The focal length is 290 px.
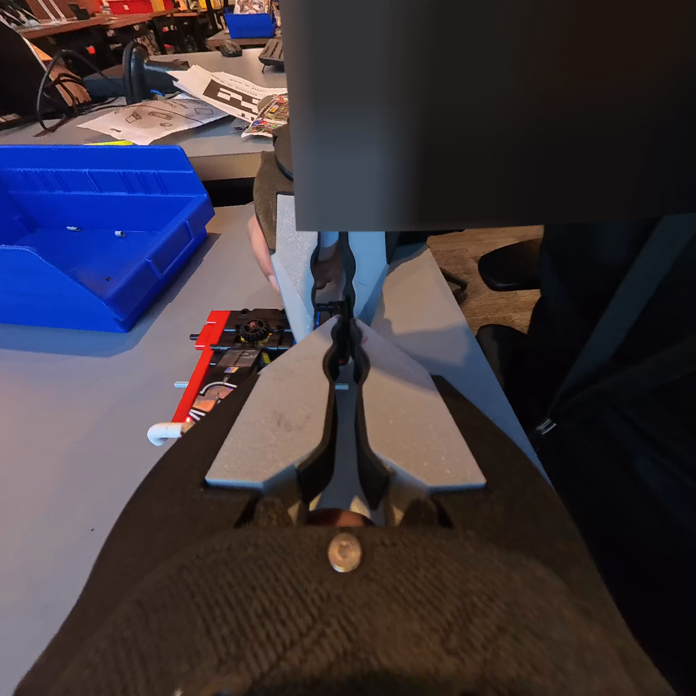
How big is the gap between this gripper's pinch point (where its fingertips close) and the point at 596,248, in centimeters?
18.3

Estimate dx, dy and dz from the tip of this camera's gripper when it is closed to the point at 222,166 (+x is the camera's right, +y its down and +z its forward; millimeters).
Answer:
(-179, -244, 265)

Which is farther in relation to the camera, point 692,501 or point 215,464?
point 692,501

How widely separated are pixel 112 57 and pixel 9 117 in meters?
3.69

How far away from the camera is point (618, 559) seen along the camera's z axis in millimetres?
203

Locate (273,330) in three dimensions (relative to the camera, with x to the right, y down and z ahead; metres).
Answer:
(-0.055, -0.013, 0.217)

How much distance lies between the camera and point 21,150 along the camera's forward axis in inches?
13.94

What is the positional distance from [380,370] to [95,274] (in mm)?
411

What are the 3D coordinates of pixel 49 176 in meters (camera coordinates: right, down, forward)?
(-0.380, -0.218, 0.372)

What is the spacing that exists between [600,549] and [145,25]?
566.8 cm

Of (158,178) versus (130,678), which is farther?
(158,178)

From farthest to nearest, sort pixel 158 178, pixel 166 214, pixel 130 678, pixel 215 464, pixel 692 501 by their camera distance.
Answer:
1. pixel 166 214
2. pixel 158 178
3. pixel 692 501
4. pixel 215 464
5. pixel 130 678

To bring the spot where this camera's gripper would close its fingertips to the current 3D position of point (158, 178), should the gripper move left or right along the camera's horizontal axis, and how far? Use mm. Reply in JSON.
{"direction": "left", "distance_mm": 231}

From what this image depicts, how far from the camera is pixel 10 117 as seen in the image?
0.51m

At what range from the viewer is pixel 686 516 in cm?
16.9

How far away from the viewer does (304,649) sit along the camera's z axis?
4.0cm

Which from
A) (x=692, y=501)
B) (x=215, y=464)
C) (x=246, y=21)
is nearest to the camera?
(x=215, y=464)

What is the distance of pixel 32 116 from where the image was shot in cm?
54.2

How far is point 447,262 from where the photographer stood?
1483 mm

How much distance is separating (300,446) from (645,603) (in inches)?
11.39

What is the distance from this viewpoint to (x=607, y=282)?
0.20 meters

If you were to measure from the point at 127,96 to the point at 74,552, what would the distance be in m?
0.76

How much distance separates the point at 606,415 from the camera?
0.20 meters

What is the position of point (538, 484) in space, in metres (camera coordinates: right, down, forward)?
(0.042, 0.030, 0.064)

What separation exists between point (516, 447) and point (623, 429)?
18.7 centimetres

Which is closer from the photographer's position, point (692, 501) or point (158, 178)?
point (692, 501)

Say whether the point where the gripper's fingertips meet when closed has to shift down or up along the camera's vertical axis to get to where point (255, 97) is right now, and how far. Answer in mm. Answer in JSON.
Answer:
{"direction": "up", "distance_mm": 490}
